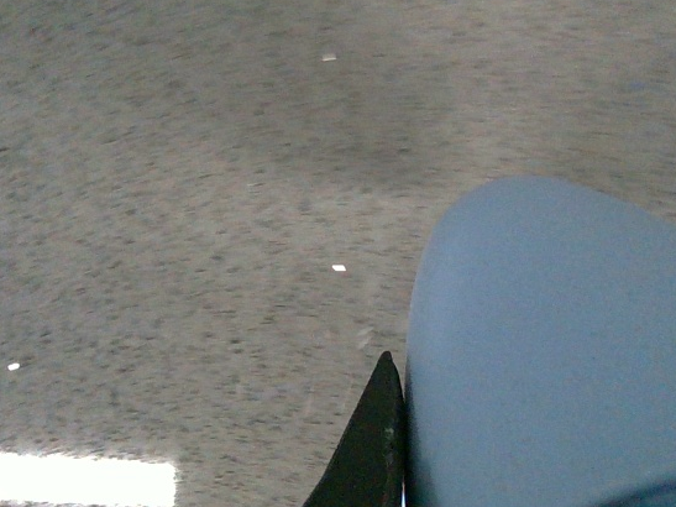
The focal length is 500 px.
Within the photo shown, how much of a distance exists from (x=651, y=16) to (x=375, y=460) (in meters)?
0.255

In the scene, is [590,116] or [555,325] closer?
[555,325]

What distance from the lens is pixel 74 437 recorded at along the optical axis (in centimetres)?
22.7

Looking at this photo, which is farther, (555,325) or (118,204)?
(118,204)

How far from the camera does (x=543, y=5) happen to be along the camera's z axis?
227mm

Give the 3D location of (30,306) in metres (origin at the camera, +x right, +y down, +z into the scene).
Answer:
(-0.139, 0.024, 0.225)

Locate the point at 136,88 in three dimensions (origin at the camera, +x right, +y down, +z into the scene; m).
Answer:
(-0.090, -0.074, 0.225)

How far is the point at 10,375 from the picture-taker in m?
0.226

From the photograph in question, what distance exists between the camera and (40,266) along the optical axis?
0.738 feet

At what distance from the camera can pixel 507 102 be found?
0.227m

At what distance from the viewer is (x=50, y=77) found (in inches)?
8.83

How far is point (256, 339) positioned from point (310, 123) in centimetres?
10.2

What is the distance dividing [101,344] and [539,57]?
0.241 meters

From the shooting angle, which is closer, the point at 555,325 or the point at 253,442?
the point at 555,325

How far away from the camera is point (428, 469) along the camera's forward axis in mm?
70

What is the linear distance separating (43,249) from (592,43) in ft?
0.882

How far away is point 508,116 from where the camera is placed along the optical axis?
0.745 feet

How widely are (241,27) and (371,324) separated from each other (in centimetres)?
14.7

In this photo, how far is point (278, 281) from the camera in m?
0.227

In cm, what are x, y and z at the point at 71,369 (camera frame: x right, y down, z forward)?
(-12.2, 5.3, 22.6)
